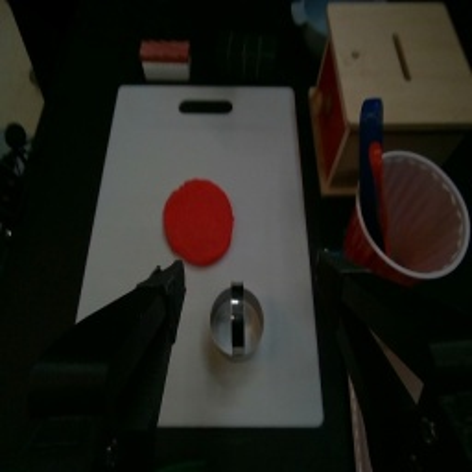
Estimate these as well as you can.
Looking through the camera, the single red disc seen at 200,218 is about 36cm away.
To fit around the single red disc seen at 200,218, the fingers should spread 9cm.
